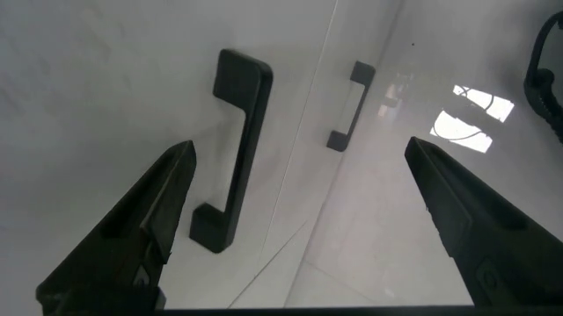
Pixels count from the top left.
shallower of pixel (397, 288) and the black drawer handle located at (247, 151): black drawer handle located at (247, 151)
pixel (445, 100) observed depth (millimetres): 405
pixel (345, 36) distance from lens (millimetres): 270
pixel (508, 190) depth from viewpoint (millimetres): 389
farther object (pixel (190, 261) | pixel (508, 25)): pixel (508, 25)
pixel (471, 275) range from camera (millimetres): 88
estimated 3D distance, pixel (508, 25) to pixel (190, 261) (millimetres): 444
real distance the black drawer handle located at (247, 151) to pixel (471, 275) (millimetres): 102
